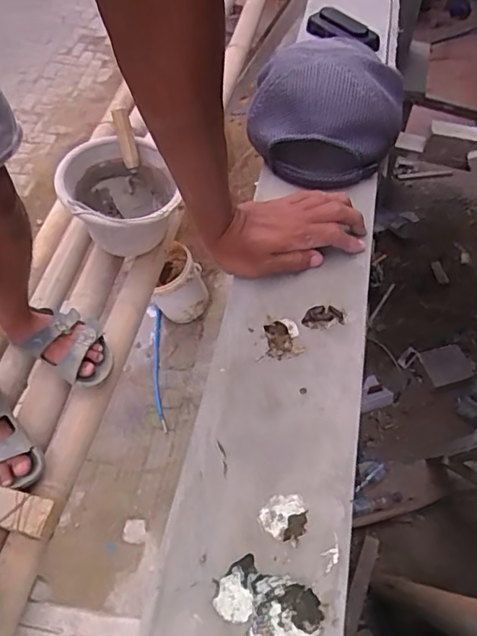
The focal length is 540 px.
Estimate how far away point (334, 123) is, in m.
0.551
